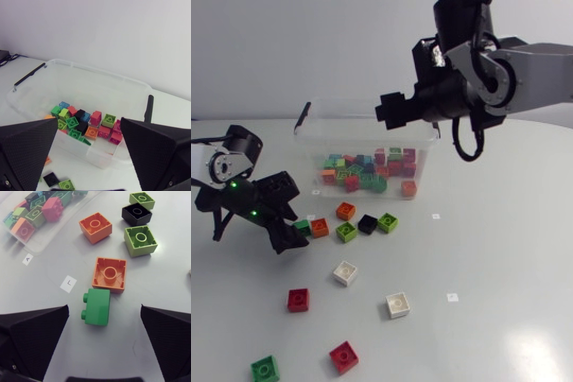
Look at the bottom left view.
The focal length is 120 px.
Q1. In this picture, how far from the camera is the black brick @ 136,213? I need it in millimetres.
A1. Approx. 145 mm

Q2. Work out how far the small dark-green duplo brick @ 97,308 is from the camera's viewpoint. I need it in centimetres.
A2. Approx. 9.9 cm

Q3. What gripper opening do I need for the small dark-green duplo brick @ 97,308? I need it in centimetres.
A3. Approx. 1.9 cm

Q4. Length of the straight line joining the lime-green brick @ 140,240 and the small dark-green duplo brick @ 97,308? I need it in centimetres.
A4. Approx. 9.8 cm

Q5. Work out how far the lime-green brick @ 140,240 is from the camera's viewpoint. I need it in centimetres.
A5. Approx. 14.0 cm

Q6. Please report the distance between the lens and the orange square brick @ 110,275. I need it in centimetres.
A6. Approx. 12.8 cm

